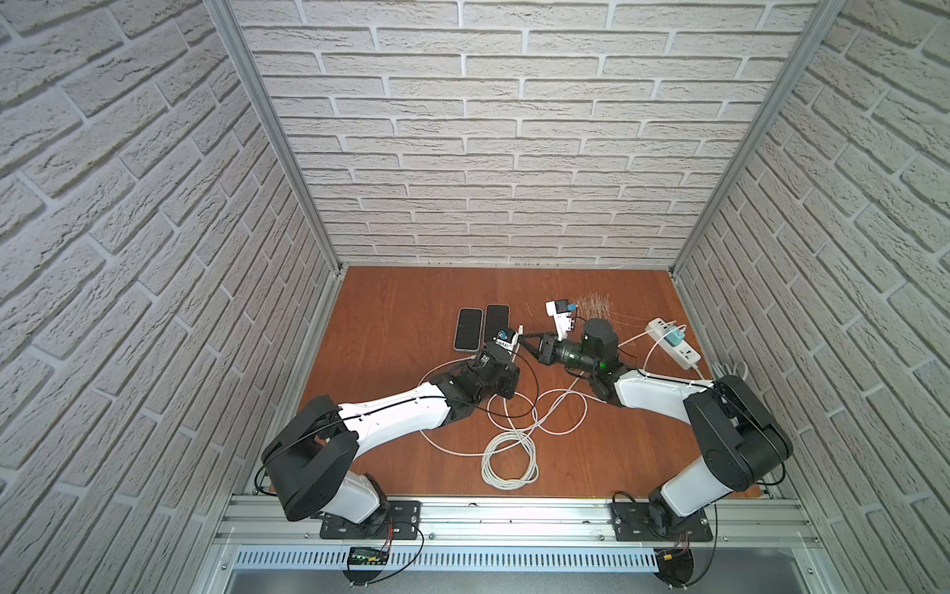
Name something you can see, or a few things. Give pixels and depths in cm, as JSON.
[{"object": "teal charger plug", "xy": [674, 338], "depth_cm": 97.5}]
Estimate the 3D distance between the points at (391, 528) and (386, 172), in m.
0.876
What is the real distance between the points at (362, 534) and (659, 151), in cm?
112.1
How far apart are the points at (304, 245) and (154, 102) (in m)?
0.515
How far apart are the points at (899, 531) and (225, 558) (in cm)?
121.8
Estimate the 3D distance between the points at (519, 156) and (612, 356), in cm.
58.3
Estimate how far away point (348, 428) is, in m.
0.457
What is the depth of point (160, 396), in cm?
59.8
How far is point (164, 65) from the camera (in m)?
0.591
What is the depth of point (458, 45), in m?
0.763
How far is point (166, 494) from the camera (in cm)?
62.1
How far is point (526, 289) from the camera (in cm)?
117.7
